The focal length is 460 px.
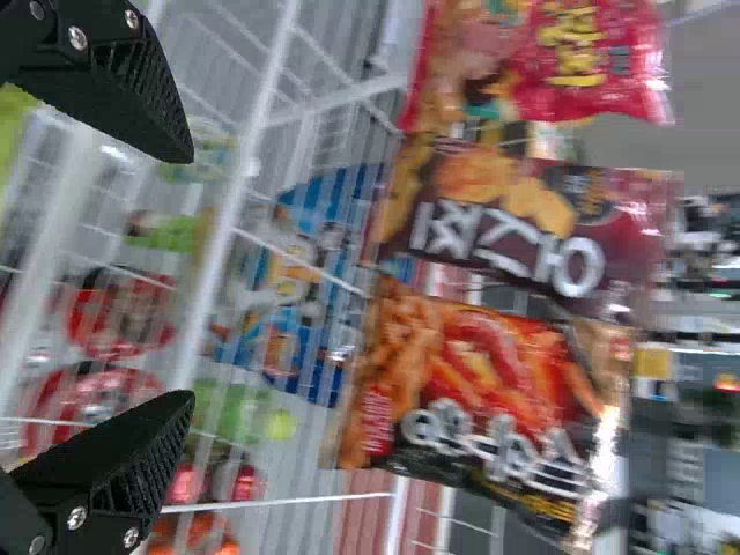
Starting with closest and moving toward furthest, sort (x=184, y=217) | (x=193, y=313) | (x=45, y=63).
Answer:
(x=45, y=63) < (x=193, y=313) < (x=184, y=217)

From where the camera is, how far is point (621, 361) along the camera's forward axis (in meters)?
0.342

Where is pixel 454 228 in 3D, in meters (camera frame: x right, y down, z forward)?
(0.064, -0.038, 0.368)

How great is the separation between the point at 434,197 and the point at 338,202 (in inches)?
5.38

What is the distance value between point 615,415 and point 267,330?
12.29 inches

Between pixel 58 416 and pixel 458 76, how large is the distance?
23.25 inches

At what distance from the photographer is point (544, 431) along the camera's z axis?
12.54 inches

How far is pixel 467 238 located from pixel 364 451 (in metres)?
0.182

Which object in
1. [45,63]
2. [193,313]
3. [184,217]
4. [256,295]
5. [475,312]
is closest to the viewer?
[45,63]

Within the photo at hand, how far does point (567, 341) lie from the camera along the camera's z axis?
344 mm

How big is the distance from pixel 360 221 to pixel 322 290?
0.262 ft

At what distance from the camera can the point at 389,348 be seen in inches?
13.93

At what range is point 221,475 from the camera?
45.6 cm

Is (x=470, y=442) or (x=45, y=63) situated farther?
(x=470, y=442)

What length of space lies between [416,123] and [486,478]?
1.013 feet

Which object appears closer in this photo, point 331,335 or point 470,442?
point 470,442

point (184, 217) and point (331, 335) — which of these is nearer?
point (331, 335)

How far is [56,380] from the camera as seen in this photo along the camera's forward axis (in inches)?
22.06

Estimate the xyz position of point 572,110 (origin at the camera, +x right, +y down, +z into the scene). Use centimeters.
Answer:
(16.6, -13.9, 38.1)

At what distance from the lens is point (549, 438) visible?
318mm

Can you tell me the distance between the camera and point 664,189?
370 mm

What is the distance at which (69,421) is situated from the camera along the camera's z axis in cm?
54.0

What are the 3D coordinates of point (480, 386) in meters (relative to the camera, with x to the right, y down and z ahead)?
(0.076, 0.081, 0.329)
